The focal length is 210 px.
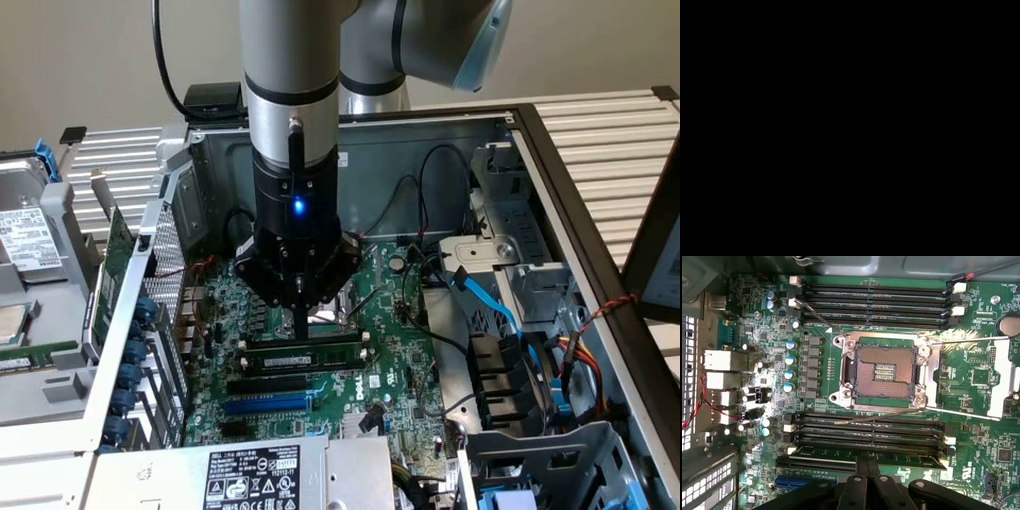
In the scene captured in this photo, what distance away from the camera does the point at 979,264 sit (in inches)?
6.67

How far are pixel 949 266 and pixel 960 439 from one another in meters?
0.158

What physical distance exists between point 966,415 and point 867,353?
110 mm

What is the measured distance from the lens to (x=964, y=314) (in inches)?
7.72

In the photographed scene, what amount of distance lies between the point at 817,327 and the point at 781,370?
56mm

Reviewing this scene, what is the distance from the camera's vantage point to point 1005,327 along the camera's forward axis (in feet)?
0.629

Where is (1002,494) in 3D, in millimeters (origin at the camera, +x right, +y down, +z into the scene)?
(147, 105, 199)

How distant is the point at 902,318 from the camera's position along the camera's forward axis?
0.200 m

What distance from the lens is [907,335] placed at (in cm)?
20.1

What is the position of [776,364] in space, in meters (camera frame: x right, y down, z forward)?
(-0.075, -0.021, 0.210)

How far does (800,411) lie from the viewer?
8.18 inches

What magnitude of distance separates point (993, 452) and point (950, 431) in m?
0.058

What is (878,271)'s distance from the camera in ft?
0.633

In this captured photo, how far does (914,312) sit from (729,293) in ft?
0.597

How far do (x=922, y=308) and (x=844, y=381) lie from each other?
4.01 inches

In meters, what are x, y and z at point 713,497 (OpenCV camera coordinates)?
(-0.122, 0.099, 0.183)

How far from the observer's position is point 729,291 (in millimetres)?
207

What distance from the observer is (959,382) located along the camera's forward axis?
199mm
